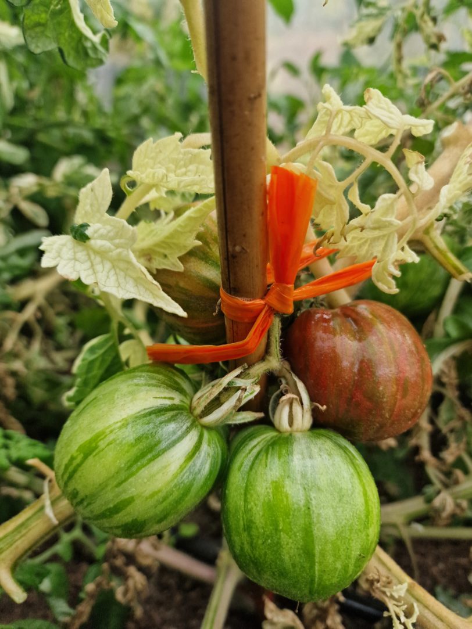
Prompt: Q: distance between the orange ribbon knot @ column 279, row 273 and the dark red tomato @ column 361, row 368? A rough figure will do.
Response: ~5 cm

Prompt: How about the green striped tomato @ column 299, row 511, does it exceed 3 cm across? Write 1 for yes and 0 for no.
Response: 1

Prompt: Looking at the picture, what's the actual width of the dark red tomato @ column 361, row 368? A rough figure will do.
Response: ~6 cm

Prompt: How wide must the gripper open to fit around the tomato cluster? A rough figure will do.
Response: ~14 cm

